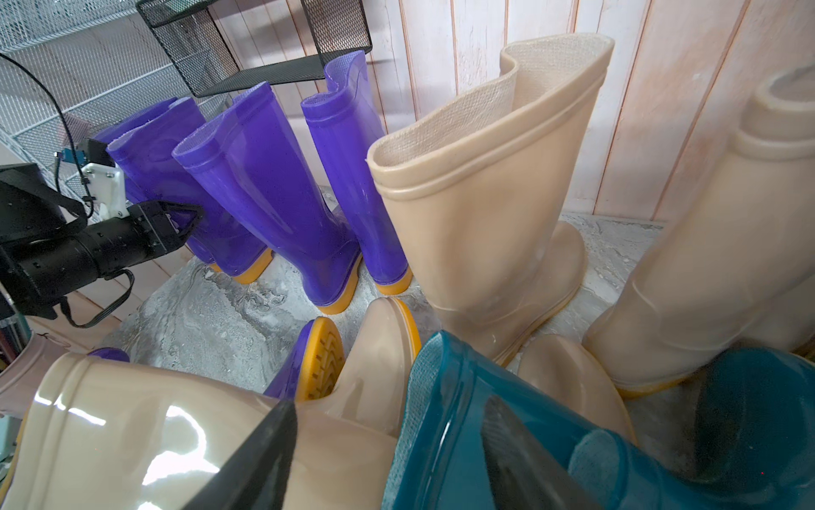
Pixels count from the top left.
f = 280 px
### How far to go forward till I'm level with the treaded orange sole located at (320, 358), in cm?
16.4 cm along the approach axis.

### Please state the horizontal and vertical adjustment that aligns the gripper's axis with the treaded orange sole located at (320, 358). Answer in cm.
Shift 7.9 cm to the left and 14.5 cm down.

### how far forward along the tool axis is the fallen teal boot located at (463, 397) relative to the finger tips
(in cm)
The fallen teal boot located at (463, 397): 2.9 cm.

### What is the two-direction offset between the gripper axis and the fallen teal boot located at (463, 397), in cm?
The in-plane displacement from the gripper axis to the fallen teal boot located at (463, 397) amounts to 3.3 cm to the right and 2.9 cm down.

